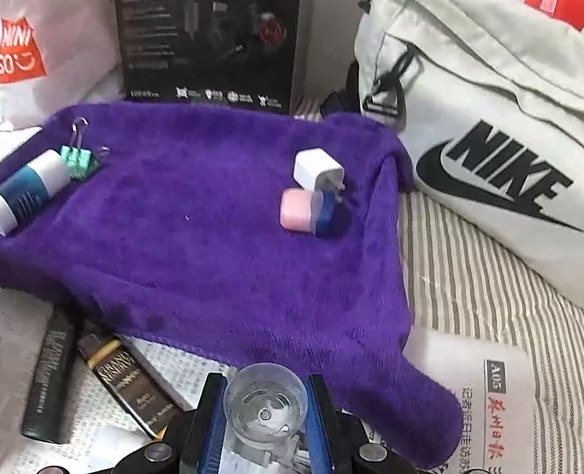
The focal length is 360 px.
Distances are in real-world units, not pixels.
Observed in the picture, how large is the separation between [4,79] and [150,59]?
0.606ft

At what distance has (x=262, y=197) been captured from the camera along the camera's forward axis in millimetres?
265

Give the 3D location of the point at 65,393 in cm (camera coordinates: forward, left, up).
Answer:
(14.0, 11.4, -7.5)

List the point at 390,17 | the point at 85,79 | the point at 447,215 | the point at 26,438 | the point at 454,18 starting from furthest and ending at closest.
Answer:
the point at 85,79 > the point at 447,215 > the point at 390,17 > the point at 454,18 > the point at 26,438

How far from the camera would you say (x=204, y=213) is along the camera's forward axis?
0.810 feet

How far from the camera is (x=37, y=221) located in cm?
22.8

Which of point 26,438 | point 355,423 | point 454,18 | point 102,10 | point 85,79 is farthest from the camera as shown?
point 85,79

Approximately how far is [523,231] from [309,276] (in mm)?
173

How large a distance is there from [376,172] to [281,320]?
14.0 cm

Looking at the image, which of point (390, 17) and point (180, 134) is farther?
point (180, 134)

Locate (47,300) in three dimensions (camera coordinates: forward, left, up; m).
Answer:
(0.177, 0.148, -0.033)

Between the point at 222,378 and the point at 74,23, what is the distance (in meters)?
0.404

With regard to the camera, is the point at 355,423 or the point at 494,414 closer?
the point at 355,423

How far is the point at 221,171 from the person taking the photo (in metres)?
0.286

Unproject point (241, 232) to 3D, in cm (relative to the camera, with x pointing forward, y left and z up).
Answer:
(23.5, 3.3, 0.3)

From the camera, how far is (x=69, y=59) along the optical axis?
315mm

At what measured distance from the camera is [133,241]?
0.727ft

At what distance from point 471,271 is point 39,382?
0.286 m

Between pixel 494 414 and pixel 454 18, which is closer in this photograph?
pixel 494 414

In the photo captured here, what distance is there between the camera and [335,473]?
0.066 meters

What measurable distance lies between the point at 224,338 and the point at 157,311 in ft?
0.111

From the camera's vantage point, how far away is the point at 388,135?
275mm

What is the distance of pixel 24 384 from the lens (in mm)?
143
